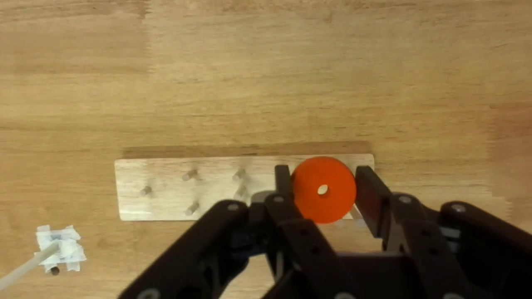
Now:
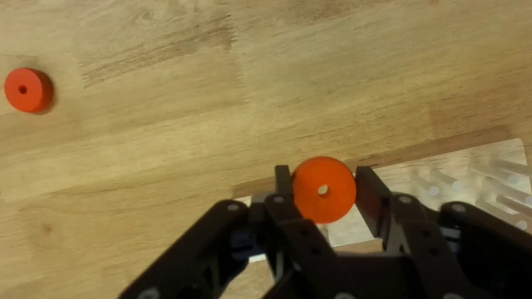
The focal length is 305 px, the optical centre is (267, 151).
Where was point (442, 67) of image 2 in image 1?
[325, 80]
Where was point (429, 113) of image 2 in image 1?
[308, 117]
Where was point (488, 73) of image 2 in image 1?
[361, 93]
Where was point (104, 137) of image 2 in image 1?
[8, 76]
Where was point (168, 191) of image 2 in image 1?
[62, 140]
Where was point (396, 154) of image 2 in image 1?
[273, 148]
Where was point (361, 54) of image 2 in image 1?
[259, 52]
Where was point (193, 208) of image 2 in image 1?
[84, 161]
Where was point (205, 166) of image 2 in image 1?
[101, 124]
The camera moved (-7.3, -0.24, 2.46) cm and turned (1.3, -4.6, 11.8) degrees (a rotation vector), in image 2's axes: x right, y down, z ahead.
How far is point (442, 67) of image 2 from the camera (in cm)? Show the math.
In image 1: (325, 80)
Lens distortion: small
Without the rotation = (325, 80) rotated by (-1.3, 4.6, -11.8) degrees = (335, 73)
Disparity in x = 335 - 442 = -107 px
Pixels from centre = 335 - 267 = 68 px
Depth = (focal length × move right - pixels from centre × move ahead) / disparity = (305 × (-7.3) - 68 × 2.46) / (-107) = (-2226.5 - 167.28) / (-107) = -2393.78 / (-107) = 22.4 cm
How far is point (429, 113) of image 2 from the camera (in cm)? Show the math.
In image 1: (308, 117)
Lens distortion: small
Without the rotation = (308, 117) rotated by (-1.3, 4.6, -11.8) degrees = (326, 113)
Disparity in x = 326 - 429 = -103 px
Pixels from centre = 326 - 267 = 59 px
Depth = (focal length × move right - pixels from centre × move ahead) / disparity = (305 × (-7.3) - 59 × 2.46) / (-103) = (-2226.5 - 145.14) / (-103) = -2371.64 / (-103) = 23.0 cm
